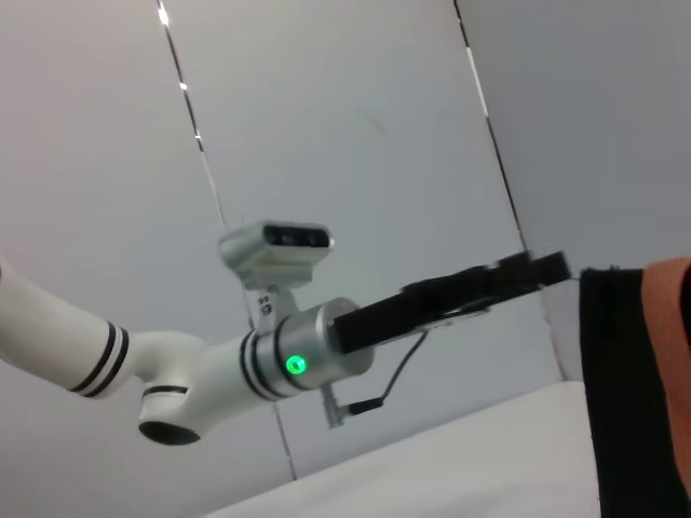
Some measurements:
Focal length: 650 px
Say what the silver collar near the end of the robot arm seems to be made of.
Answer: It seems to be made of metal.
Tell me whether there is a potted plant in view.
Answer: No, there is no potted plant in view.
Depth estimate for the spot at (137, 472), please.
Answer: 79.2 cm.
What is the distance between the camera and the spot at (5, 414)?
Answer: The camera is 76.2 cm from the spot at (5, 414).
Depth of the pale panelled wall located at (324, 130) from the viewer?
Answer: The depth is 86.6 cm.
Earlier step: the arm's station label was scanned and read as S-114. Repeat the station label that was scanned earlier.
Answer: The station label scanned earlier was S-114.
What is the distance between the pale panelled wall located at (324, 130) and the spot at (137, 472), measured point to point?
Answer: My estimate is 48.7 cm.
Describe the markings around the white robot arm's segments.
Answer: The white arm segments have dark bands running around them, some of them in pairs.
